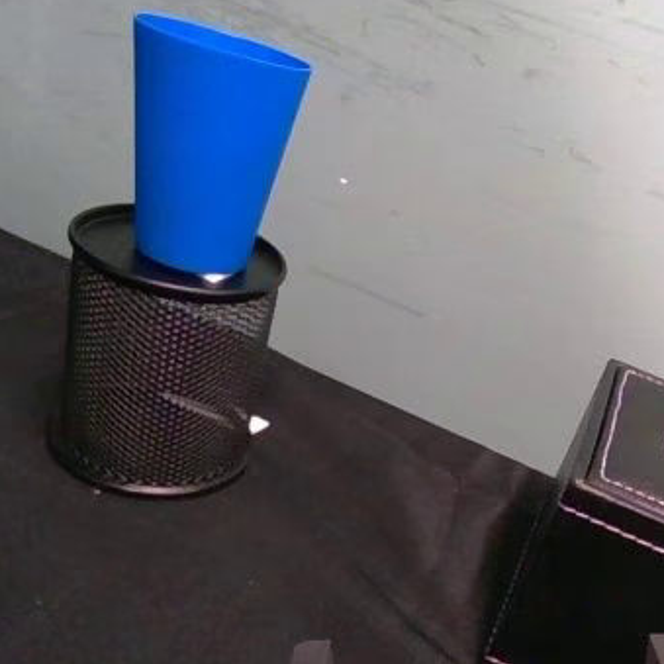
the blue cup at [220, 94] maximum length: 3.7 in
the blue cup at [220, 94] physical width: 2.0 in
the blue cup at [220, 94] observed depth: 10.1 in
